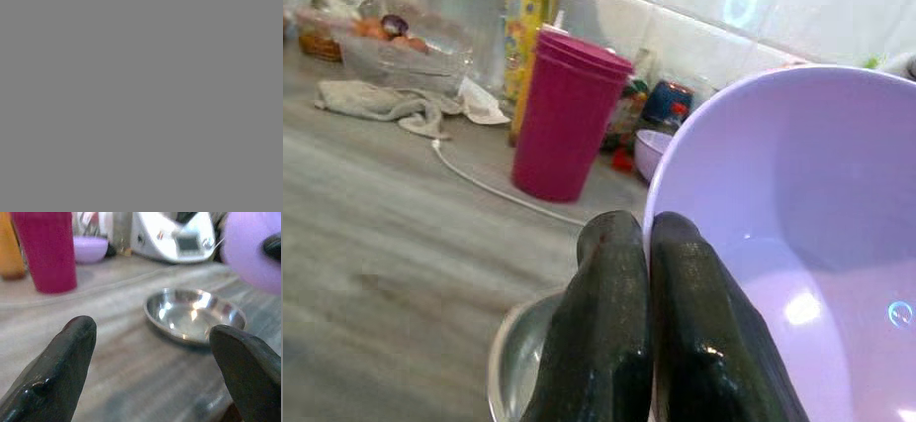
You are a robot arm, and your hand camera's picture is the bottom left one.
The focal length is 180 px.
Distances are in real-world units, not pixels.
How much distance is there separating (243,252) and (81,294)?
29.5cm

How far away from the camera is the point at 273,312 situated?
1.131ft

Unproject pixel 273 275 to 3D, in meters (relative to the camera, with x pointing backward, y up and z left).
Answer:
(-0.166, 0.039, -0.122)

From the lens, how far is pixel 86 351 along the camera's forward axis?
0.275 feet

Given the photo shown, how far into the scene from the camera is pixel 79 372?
0.07 metres

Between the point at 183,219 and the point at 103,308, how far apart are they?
1.544ft

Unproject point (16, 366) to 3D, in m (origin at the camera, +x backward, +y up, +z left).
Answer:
(-0.202, -0.058, 0.147)

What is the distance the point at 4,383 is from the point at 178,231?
23.62 inches

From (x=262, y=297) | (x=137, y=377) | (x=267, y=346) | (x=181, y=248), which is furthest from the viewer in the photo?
(x=181, y=248)

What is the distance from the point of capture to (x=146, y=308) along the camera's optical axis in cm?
26.6

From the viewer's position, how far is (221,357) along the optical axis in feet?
0.30

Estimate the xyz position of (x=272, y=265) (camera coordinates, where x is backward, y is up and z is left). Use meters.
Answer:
(-0.161, 0.047, -0.117)

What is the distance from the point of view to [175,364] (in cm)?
21.9

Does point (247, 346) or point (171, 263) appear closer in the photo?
point (247, 346)

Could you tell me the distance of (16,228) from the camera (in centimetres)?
28.7

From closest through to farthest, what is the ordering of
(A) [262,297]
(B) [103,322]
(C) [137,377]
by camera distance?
(C) [137,377]
(B) [103,322]
(A) [262,297]

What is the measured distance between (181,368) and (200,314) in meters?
0.12

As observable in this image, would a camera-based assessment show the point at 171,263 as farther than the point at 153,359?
Yes

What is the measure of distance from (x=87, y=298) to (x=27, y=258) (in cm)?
12.6

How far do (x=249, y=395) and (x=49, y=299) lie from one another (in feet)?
1.17

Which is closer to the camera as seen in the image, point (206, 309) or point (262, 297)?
point (206, 309)

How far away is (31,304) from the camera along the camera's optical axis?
32.0 centimetres

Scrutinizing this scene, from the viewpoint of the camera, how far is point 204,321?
29.1 centimetres
